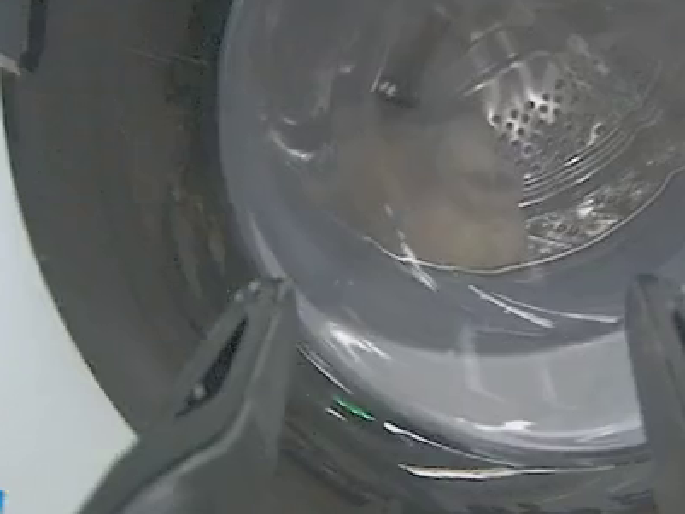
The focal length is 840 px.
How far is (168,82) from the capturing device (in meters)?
0.432

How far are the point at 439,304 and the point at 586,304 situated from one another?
9.2 cm

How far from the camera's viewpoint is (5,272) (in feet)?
1.646

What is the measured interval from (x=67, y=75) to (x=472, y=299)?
0.261m

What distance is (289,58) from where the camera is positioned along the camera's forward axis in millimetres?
458

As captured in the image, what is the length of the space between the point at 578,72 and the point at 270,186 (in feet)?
0.612

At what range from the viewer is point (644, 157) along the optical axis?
18.57 inches

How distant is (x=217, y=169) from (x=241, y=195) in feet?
0.074

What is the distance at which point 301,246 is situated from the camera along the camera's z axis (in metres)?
0.504

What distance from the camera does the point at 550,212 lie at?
19.60 inches

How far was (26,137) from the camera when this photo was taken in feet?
1.414

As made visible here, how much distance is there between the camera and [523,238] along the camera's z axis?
508 millimetres

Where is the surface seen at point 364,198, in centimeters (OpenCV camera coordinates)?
(1.4, -3.4, 50.6)

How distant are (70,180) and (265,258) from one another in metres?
0.112

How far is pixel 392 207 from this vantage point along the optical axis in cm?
50.8

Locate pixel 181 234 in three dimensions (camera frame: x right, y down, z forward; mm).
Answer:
(-84, -11, 462)

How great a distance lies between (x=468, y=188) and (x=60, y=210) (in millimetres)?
224

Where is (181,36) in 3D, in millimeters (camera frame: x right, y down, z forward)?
(-78, -108, 425)
